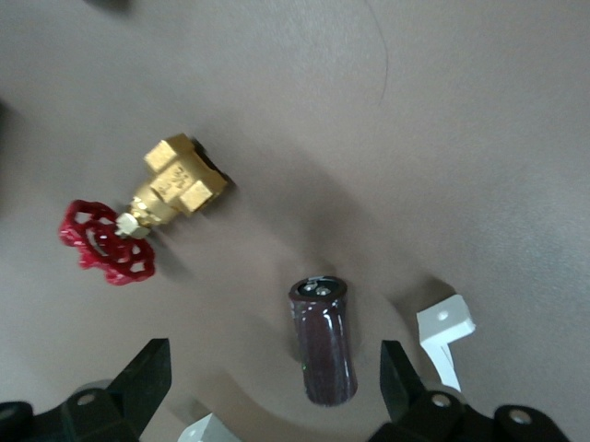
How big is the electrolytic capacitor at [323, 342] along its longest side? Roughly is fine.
About 7 cm.
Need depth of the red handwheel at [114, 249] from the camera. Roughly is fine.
About 17 cm.
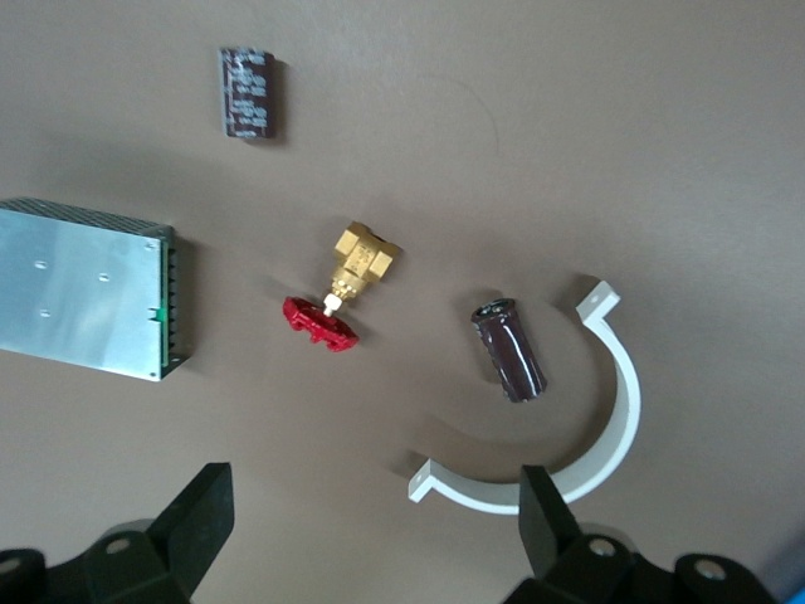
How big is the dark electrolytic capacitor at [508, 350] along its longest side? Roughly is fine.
About 7 cm.
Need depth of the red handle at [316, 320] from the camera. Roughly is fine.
About 29 cm.
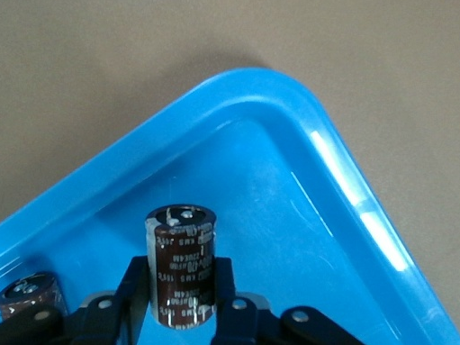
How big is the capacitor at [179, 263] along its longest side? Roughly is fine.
About 5 cm.
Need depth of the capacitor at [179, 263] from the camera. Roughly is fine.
About 14 cm.
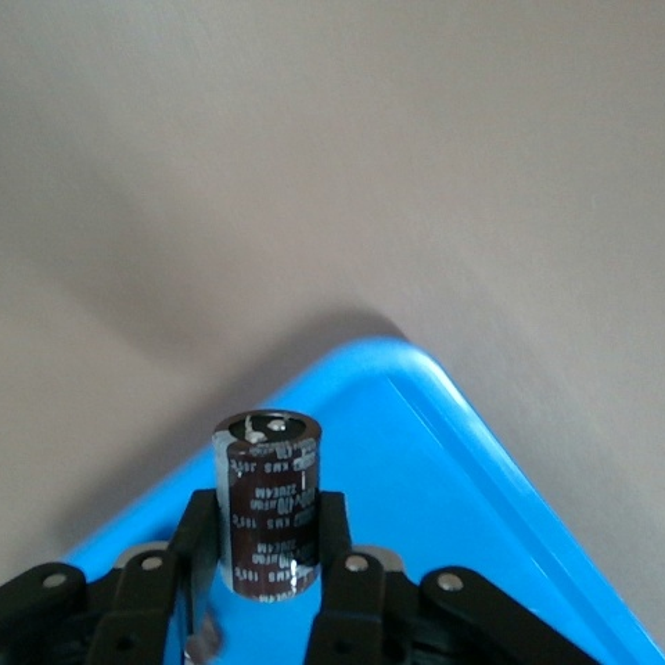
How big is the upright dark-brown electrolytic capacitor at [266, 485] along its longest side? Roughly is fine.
About 5 cm.
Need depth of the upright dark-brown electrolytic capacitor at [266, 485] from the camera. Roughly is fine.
About 14 cm.
